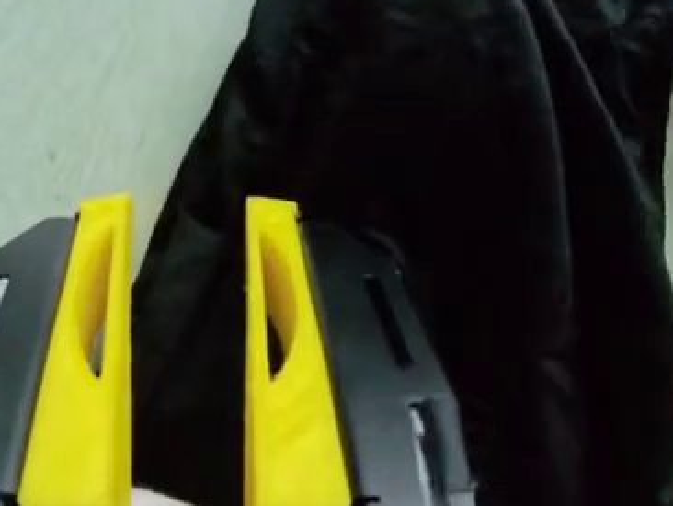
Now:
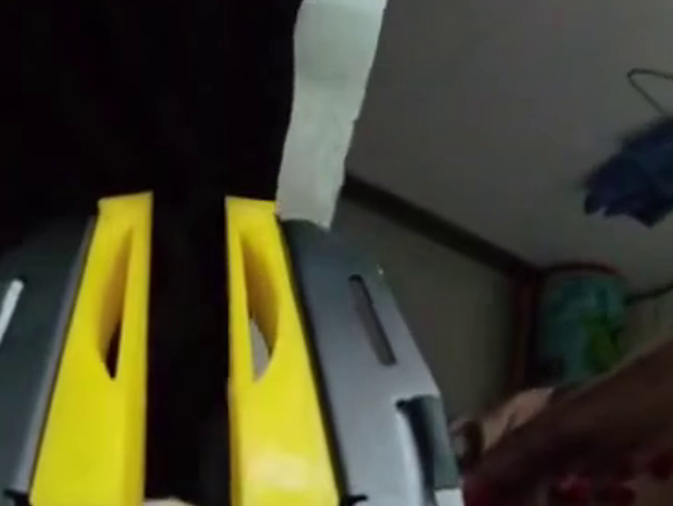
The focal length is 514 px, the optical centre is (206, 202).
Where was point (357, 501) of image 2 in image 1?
on the gripper
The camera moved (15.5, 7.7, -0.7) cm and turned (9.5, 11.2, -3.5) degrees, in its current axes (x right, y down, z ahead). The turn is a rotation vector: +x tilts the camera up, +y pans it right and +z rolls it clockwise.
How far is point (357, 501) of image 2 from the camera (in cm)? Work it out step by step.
Same point in image 1: it moves with the camera, so can't triangulate
Estimated depth ≈ 6.2 cm
